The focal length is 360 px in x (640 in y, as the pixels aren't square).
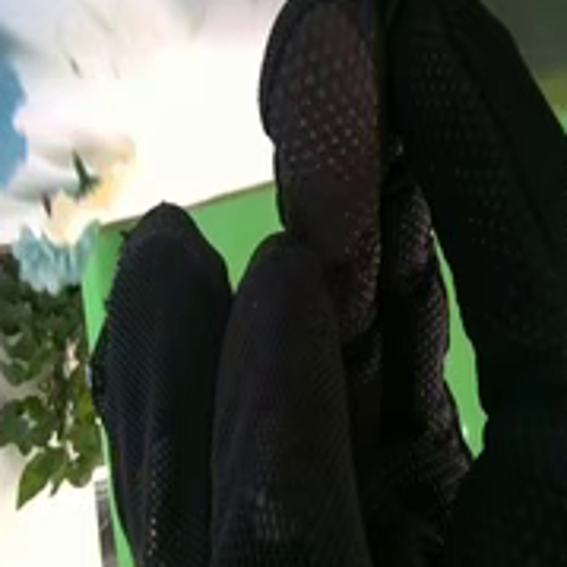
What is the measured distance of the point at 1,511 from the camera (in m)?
2.569

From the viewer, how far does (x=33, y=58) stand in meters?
0.106

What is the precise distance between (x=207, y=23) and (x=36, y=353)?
297.0cm

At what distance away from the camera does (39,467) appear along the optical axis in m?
2.648

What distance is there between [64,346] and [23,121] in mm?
2915

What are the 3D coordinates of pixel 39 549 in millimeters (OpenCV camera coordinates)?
(-1713, 1052, 2698)

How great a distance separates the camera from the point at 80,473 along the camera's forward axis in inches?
108.39

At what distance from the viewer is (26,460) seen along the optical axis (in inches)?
103.83

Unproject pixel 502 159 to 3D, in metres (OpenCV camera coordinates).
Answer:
(0.038, -0.012, 0.059)

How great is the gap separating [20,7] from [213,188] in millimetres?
209

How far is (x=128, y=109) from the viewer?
14.6 cm

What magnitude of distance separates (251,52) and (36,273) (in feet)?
0.552

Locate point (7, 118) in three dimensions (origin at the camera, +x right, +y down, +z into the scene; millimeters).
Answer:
(-76, -26, 103)

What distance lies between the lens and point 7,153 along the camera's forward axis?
0.334 ft

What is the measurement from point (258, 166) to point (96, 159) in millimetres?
106

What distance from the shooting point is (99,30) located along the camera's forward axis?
0.329ft

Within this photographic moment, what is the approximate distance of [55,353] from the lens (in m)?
2.620
